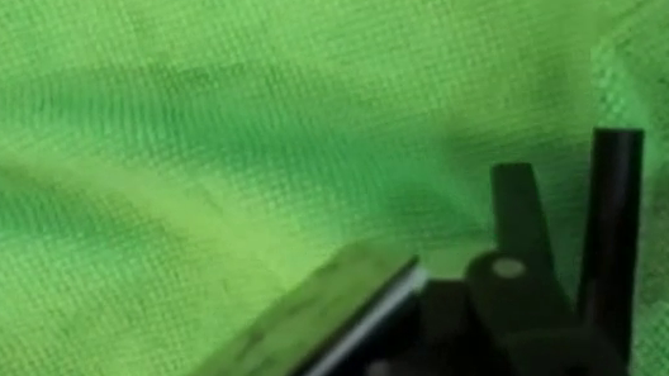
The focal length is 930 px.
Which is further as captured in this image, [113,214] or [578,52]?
[113,214]

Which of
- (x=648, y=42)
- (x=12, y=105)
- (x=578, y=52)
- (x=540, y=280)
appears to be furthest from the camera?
(x=12, y=105)

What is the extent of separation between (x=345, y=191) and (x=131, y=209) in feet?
0.162

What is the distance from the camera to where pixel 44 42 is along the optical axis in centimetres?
21.1

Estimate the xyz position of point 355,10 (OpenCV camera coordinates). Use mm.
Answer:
(5, -38, 196)

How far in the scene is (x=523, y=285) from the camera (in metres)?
0.123

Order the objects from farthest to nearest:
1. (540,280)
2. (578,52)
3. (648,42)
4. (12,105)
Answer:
(12,105) → (578,52) → (648,42) → (540,280)

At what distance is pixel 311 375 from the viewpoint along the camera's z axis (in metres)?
0.105

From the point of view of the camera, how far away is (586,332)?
0.102 metres

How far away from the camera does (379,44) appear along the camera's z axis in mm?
197

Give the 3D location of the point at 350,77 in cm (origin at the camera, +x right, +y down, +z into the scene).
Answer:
(0.4, -2.4, 20.0)

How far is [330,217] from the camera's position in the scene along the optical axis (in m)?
0.199

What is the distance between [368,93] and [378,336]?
0.314 ft

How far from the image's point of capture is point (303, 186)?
0.200 metres

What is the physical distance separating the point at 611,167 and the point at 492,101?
0.156 ft

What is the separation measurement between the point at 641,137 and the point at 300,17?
81 millimetres

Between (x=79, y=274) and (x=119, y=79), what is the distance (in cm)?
4.4

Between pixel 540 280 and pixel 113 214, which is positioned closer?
pixel 540 280

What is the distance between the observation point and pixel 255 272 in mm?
208

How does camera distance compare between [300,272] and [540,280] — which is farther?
[300,272]

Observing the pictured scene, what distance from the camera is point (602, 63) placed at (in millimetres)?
161

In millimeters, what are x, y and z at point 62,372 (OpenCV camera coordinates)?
(-60, 41, 223)
